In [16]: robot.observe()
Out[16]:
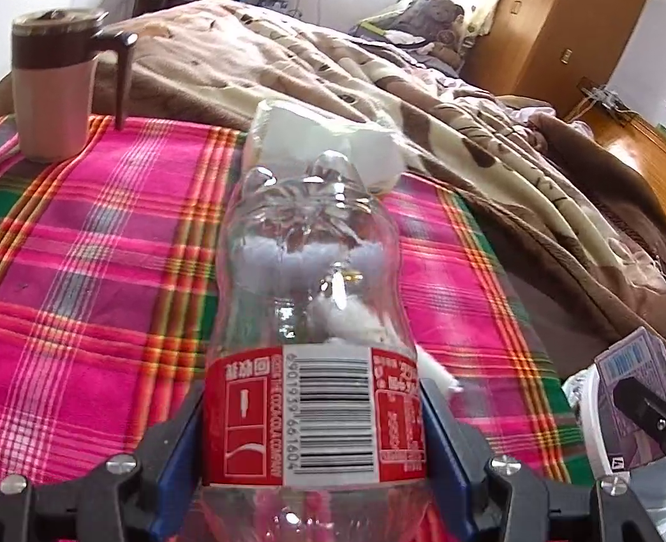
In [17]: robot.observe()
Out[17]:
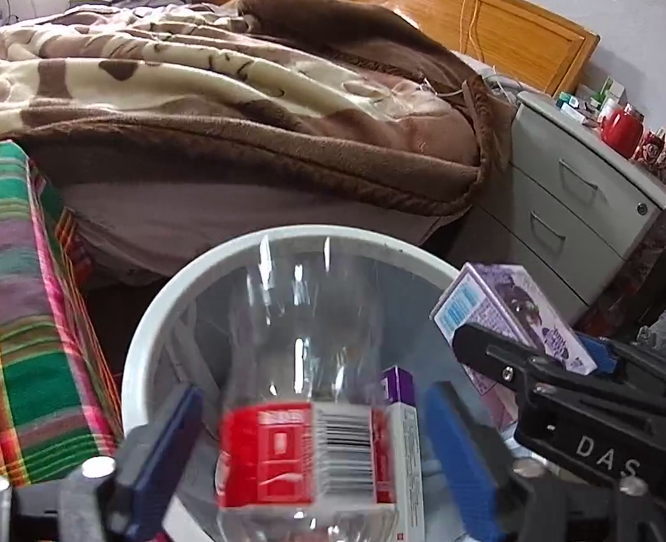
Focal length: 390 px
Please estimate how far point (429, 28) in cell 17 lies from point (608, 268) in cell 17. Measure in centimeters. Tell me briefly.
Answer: Close to 109.4 cm.
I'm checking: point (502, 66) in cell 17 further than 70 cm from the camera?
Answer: Yes.
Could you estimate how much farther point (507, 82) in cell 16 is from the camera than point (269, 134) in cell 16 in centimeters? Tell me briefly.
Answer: Roughly 153.5 cm.
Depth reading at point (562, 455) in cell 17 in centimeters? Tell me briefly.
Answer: 8.7 cm from the camera.
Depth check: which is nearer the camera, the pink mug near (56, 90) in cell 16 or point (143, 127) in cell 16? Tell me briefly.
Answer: The pink mug near (56, 90) in cell 16 is closest.
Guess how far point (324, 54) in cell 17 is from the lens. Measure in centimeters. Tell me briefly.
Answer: Somewhere near 92.4 cm.
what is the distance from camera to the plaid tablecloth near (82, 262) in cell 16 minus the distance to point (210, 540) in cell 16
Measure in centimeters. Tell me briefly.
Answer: About 7.9 cm further away.
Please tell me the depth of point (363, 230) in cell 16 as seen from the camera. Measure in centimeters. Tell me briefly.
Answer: Somewhere near 11.6 cm.
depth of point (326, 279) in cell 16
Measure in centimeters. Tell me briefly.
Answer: It's roughly 10.2 cm from the lens.
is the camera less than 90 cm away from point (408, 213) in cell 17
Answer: Yes.
